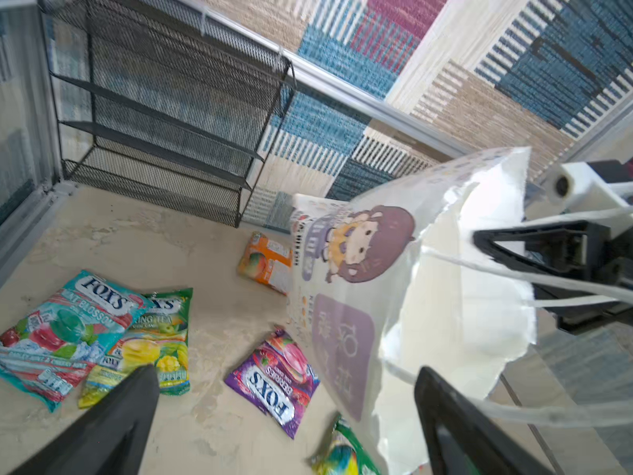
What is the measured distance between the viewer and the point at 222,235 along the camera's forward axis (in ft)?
2.08

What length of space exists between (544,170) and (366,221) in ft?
2.90

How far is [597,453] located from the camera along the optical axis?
665 mm

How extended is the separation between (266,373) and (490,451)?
1.405 ft

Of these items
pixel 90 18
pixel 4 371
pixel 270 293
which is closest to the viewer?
pixel 4 371

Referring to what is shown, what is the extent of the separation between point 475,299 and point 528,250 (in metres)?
0.07

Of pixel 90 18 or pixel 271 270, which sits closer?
pixel 90 18

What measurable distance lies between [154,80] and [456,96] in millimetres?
636

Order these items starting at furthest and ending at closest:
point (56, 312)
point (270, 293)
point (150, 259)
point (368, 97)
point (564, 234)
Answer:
point (270, 293) > point (368, 97) > point (150, 259) > point (56, 312) > point (564, 234)

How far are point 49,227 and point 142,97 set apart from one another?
28.8cm

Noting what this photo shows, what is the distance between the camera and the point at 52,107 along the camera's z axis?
0.43m

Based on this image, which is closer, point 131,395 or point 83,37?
point 131,395

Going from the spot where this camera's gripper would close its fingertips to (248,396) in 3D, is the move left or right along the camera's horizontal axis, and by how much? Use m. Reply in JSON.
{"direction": "left", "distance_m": 0.098}

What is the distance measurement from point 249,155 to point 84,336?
39.9 cm

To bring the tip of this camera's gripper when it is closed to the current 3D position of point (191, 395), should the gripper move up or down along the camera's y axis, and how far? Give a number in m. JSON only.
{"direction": "down", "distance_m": 0.175}

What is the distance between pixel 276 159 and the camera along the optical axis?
25.14 inches

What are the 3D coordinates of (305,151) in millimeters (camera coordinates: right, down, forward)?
(-31, -196, 643)

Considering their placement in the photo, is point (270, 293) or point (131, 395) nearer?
point (131, 395)

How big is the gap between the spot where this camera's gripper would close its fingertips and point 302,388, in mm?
405

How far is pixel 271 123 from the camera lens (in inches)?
22.91

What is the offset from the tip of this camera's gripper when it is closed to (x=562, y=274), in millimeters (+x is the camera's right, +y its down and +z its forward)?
(207, -21, 145)

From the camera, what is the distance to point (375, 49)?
521mm

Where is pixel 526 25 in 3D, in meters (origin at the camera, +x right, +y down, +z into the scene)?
(0.399, -0.380, 0.553)

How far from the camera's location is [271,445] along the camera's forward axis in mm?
402

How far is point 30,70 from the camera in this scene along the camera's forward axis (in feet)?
1.27

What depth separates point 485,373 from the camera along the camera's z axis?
0.24m

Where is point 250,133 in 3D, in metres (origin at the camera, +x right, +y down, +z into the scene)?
(-0.152, -0.220, 0.581)
